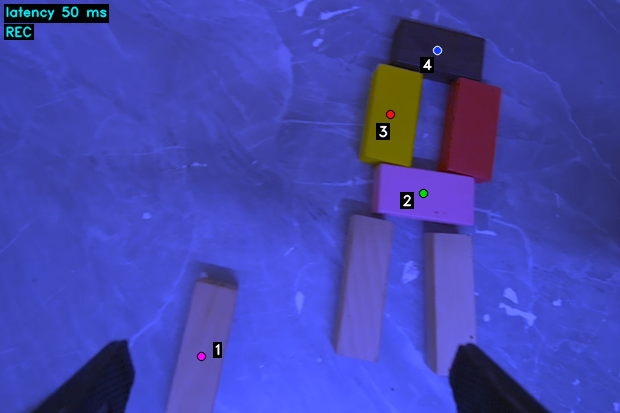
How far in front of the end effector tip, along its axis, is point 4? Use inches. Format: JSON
{"result_in": 7}

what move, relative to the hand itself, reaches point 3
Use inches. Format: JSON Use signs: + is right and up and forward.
{"right_in": 3, "up_in": 1, "forward_in": 6}

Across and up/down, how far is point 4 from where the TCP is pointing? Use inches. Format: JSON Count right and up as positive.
{"right_in": 4, "up_in": 2}

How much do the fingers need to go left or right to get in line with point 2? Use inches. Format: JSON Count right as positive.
{"right_in": 3}

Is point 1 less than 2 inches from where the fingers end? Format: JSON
{"result": false}

